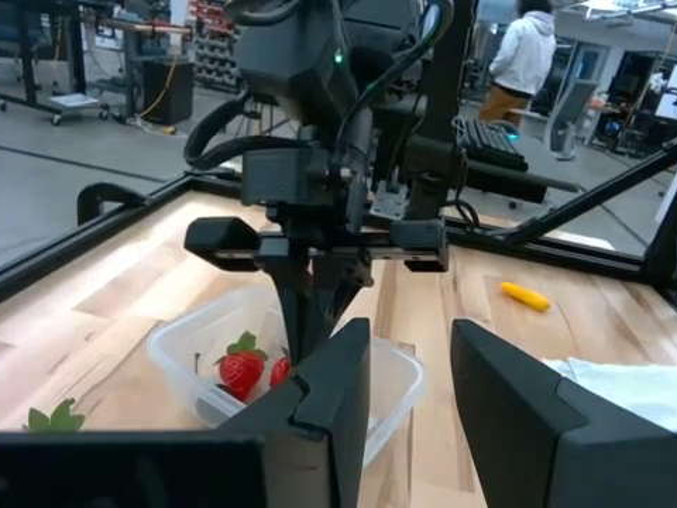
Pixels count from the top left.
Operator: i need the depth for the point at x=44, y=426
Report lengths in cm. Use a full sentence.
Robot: The distance from the camera to the point at x=44, y=426 is 30.0 cm.
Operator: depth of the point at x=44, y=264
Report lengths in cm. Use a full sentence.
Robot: Seen from the camera, the point at x=44, y=264 lies at a depth of 43.9 cm.
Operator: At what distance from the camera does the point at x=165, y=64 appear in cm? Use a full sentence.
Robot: Along the camera's viewing axis, the point at x=165, y=64 is 345.5 cm out.
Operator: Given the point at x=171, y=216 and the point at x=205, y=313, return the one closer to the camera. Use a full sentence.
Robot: Of the point at x=205, y=313 and the point at x=171, y=216, the one nearer the lens is the point at x=205, y=313.
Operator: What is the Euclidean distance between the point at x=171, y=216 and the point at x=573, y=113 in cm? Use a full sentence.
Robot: A string stretched from the point at x=171, y=216 to the point at x=573, y=113 would measure 347.8 cm.
